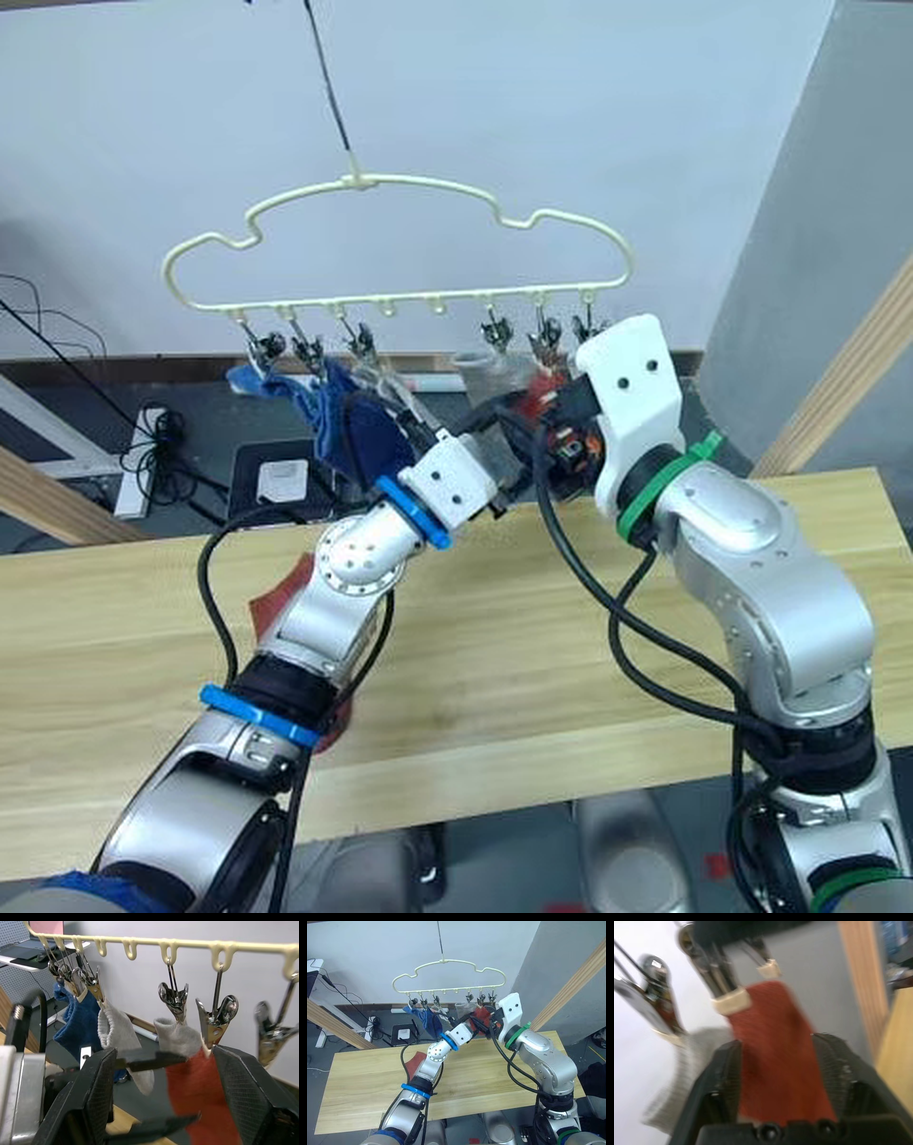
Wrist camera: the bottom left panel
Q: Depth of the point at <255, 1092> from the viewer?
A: About 6.6 centimeters.
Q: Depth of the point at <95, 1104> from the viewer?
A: About 6.8 centimeters.
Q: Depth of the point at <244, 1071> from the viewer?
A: About 7.3 centimeters.
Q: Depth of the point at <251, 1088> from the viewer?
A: About 6.8 centimeters.
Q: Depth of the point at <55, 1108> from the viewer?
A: About 6.3 centimeters.
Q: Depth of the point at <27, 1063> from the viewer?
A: About 10.4 centimeters.
